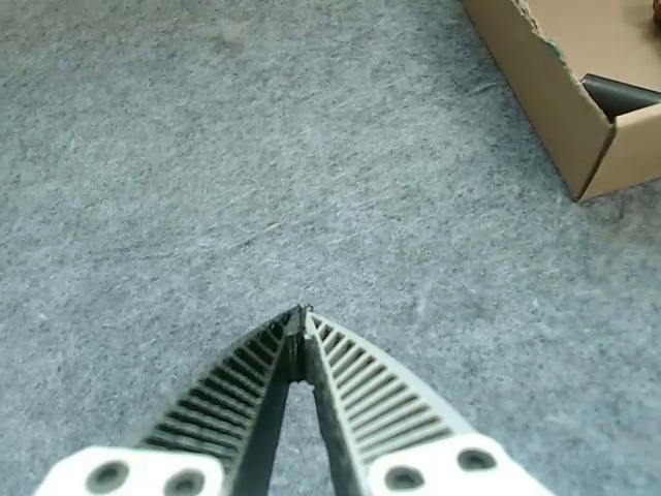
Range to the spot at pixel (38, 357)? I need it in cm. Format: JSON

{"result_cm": 23.0}

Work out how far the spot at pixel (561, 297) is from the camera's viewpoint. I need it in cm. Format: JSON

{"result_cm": 18.5}

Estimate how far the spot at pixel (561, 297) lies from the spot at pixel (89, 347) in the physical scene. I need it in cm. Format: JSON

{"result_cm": 21.3}

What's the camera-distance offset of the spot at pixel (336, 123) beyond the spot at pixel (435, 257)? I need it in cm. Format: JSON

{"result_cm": 4.5}

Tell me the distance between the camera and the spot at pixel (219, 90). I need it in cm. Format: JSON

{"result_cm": 27.9}

